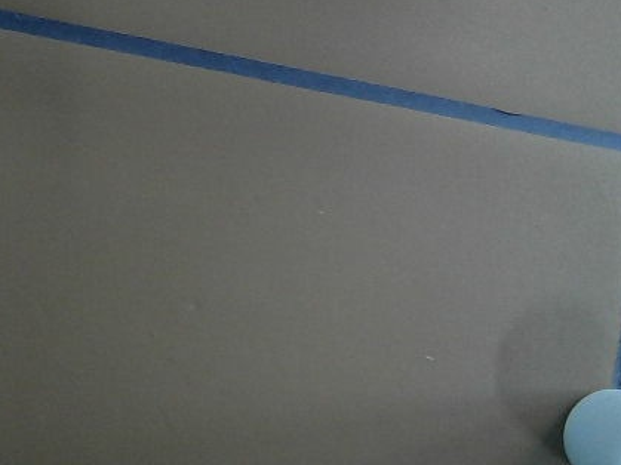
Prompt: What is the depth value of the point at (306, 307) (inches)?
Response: Around 15.5 inches.

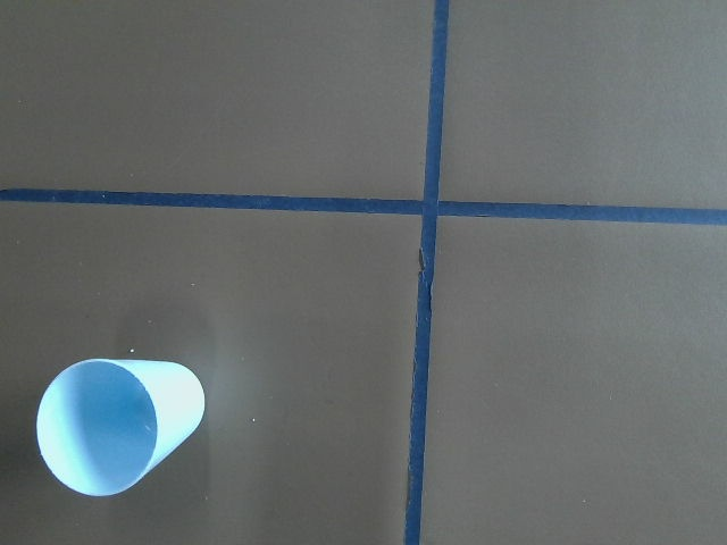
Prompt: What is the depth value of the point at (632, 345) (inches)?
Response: Around 13.5 inches.

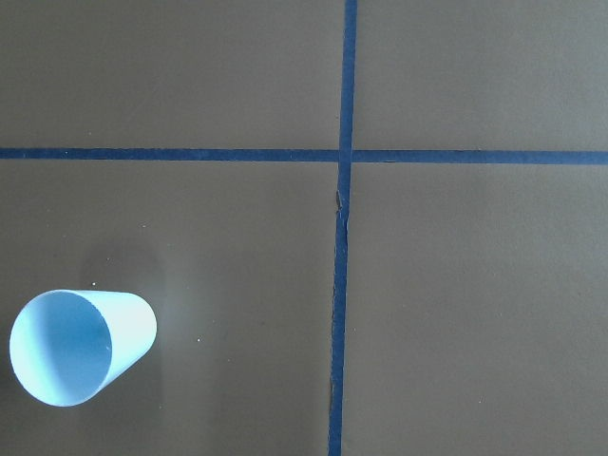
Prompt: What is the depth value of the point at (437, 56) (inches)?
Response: Around 13.8 inches.

